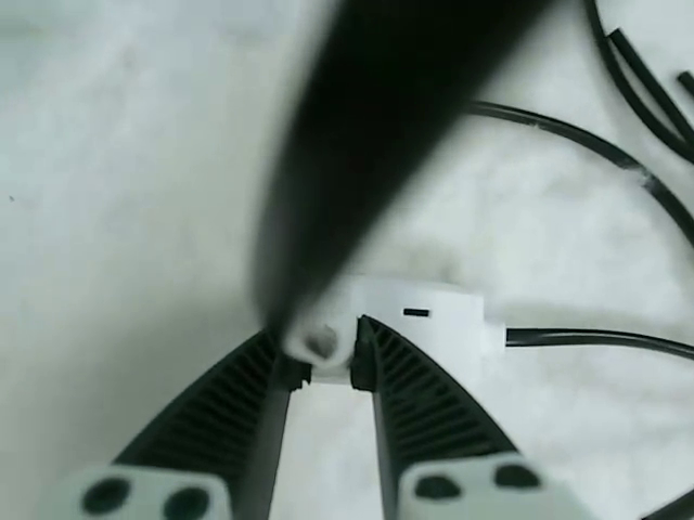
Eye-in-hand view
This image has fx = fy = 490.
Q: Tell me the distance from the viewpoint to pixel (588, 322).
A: 5.9 inches from the camera.
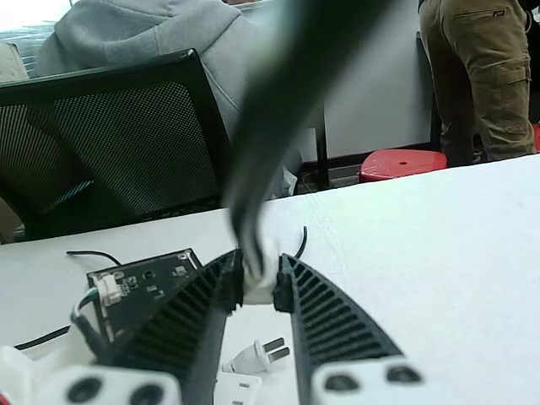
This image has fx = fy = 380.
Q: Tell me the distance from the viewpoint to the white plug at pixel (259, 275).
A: 4.9 inches from the camera.
